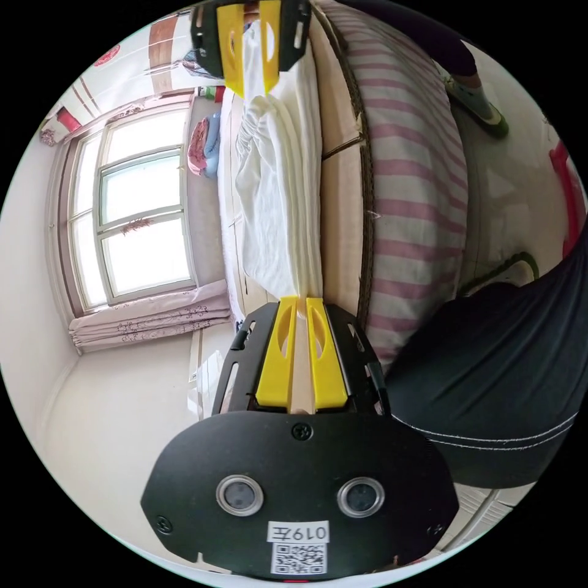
Estimate how far from the lens the spot at pixel (x=211, y=308) is. Roughly is fine. Tell me briefly.
=> 2.8 m, roughly.
Can you measure the spot at pixel (x=175, y=294) to the spot at pixel (x=185, y=252)? Roughly is fine. Tell me briefly.
=> Estimated: 0.8 m.
Measure the straight-line distance from the spot at pixel (x=210, y=165) to the spot at pixel (x=211, y=308). Roughly is fine. Tell me briefly.
=> Roughly 2.3 m.
Answer this for the image: the spot at pixel (x=210, y=165) closer to the camera than the spot at pixel (x=155, y=275)? Answer yes or no.
=> Yes
How far do you reckon the spot at pixel (x=437, y=234) is from the spot at pixel (x=155, y=275)? Roughly is fine. Tell me briefly.
=> Best guess: 3.8 m.
